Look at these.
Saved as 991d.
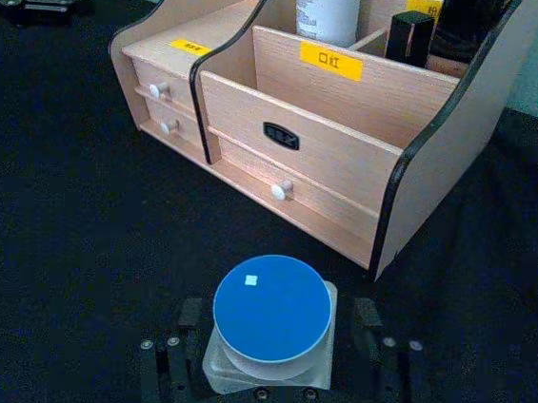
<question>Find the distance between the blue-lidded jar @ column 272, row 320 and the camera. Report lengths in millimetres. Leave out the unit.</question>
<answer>161</answer>
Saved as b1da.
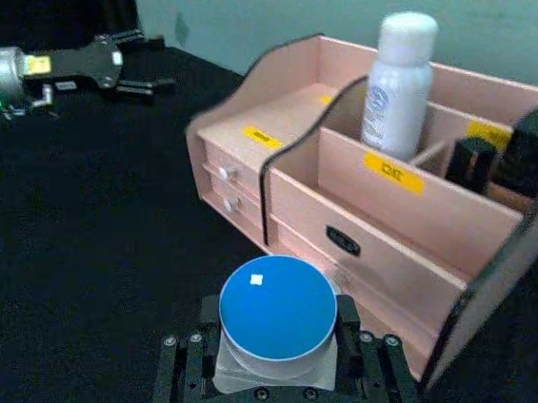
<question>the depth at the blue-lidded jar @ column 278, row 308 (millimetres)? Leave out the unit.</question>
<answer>148</answer>
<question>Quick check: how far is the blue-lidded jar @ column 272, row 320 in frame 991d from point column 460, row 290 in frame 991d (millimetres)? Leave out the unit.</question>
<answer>133</answer>
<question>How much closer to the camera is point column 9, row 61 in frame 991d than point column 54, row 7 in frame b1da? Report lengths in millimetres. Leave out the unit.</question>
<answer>299</answer>
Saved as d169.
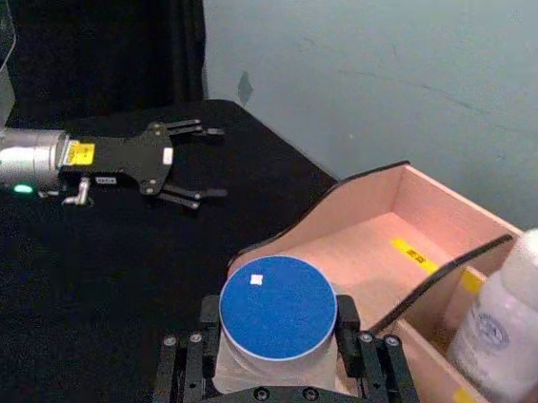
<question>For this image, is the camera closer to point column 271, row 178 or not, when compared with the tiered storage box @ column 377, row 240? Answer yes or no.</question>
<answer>no</answer>
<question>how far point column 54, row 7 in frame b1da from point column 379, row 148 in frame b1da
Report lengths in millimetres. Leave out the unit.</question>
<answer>895</answer>
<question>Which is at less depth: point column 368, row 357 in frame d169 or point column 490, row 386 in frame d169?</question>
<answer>point column 368, row 357 in frame d169</answer>
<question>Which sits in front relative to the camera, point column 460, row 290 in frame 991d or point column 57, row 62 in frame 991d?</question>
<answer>point column 460, row 290 in frame 991d</answer>
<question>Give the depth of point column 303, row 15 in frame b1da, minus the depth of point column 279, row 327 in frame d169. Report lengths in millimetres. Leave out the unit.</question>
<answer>390</answer>
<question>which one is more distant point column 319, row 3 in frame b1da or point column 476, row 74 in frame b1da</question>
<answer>point column 319, row 3 in frame b1da</answer>
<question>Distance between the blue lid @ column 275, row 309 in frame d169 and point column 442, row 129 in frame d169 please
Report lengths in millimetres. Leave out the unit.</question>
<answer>342</answer>
